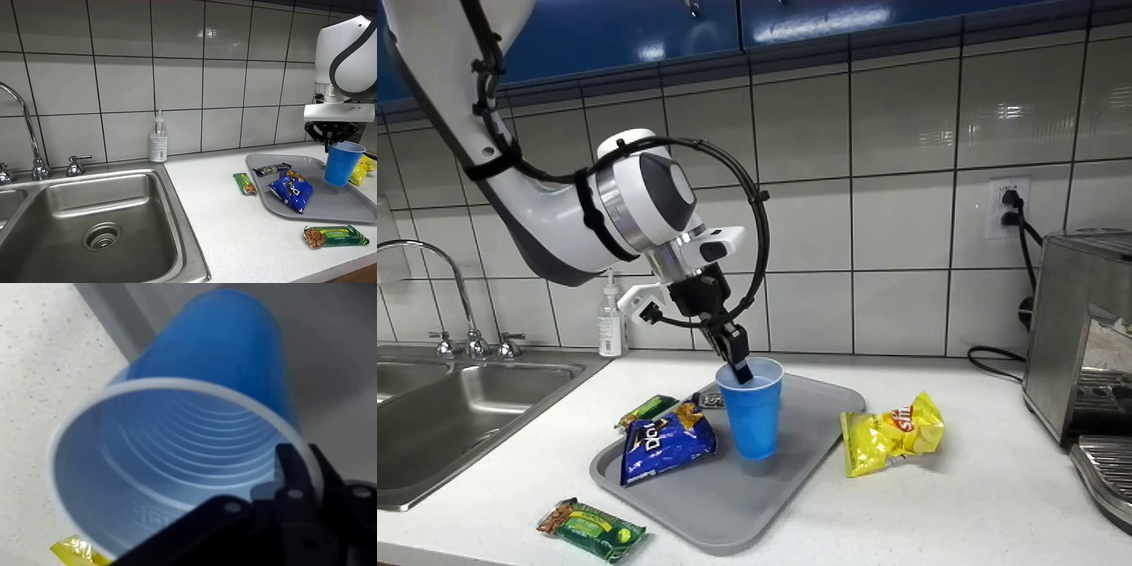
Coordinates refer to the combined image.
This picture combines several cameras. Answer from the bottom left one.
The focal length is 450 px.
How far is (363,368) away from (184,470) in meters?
0.14

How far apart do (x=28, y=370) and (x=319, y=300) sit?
0.672 ft

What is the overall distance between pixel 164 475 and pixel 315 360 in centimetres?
13.4

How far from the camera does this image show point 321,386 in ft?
0.96

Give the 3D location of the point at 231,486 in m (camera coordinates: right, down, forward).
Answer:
(0.020, 0.029, 0.207)

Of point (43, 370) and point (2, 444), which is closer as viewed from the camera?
point (43, 370)

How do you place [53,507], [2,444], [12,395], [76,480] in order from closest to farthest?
[76,480] < [12,395] < [2,444] < [53,507]

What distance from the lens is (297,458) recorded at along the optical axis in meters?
0.15

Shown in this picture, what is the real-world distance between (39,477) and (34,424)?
6.1 centimetres

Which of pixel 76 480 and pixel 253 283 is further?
pixel 253 283

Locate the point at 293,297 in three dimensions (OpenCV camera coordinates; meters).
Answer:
(0.062, -0.074, 0.260)

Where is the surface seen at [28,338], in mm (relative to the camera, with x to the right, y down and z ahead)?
(-107, -58, 311)

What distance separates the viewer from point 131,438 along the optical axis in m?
0.20

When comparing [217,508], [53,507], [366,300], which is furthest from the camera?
[53,507]

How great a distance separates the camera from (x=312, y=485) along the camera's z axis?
13.1 cm

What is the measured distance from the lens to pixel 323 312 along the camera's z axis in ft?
0.86

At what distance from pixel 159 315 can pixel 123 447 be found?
0.373 ft

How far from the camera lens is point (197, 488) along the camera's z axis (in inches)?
8.20

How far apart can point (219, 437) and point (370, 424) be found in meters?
0.14

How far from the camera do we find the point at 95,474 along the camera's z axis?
0.19m

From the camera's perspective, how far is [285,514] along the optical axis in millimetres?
112

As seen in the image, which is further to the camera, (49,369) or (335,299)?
(49,369)

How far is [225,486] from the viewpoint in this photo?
0.21 meters
